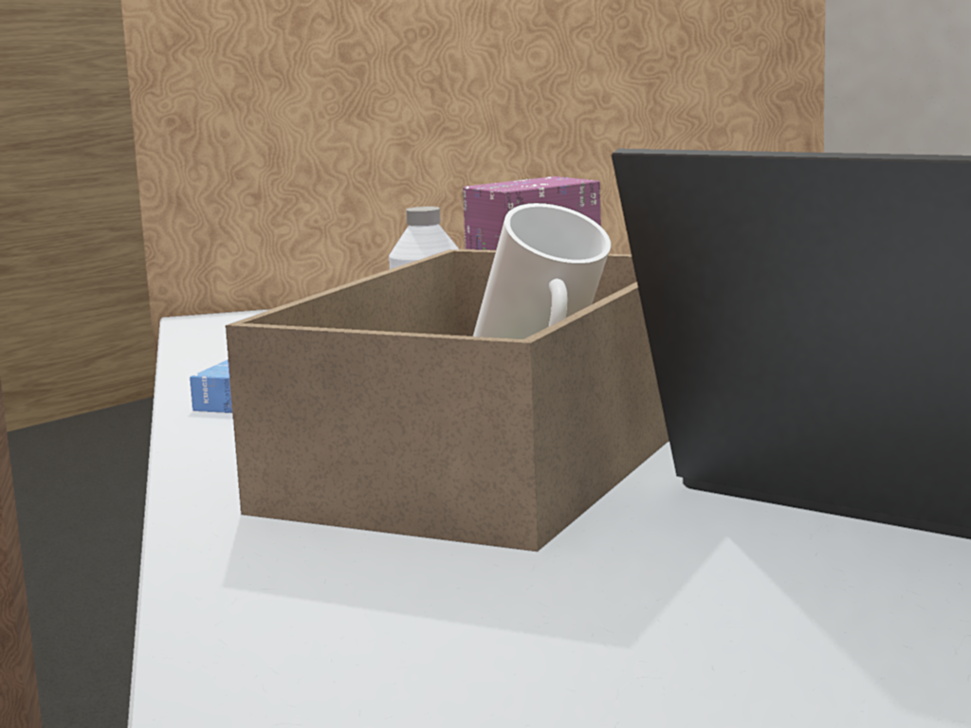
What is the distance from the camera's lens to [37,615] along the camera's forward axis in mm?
3142

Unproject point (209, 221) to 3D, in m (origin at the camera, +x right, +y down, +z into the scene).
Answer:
(-0.295, -0.152, 1.555)

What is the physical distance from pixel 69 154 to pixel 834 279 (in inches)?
167.40

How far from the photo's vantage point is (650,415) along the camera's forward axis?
979 mm

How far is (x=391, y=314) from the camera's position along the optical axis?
1045 millimetres

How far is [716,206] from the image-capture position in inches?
31.25

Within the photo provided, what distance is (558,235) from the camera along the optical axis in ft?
3.33

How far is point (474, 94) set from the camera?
62.29 inches

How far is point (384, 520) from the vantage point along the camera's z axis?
85.6 cm

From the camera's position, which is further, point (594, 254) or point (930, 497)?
point (594, 254)

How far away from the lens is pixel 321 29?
153.6cm

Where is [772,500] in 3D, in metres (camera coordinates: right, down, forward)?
(0.173, 0.082, 0.877)

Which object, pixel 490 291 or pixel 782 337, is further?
pixel 490 291

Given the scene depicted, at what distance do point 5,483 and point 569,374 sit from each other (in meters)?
1.69

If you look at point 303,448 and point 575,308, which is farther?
point 575,308

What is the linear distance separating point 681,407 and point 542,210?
19.5 cm

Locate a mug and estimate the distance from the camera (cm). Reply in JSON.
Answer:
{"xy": [538, 278], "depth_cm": 95.6}
